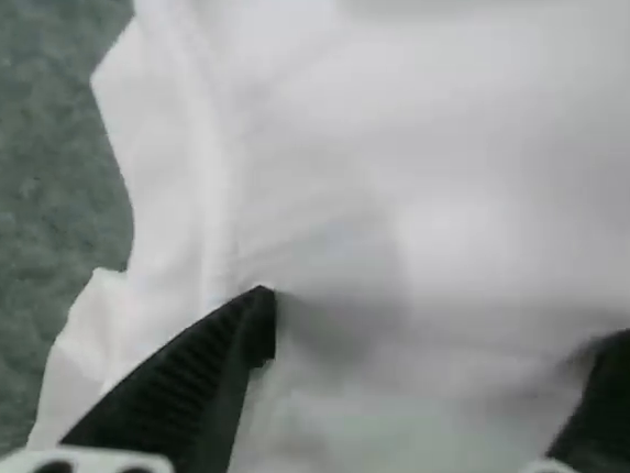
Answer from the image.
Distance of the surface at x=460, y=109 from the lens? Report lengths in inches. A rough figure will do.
about 4 in
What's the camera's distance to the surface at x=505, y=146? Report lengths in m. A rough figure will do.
about 0.10 m
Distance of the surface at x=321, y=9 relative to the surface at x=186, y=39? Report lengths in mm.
about 27 mm
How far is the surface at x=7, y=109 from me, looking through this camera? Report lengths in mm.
about 104 mm
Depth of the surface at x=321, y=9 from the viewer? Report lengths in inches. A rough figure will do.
about 4 in
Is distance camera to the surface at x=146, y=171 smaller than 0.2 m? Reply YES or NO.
YES
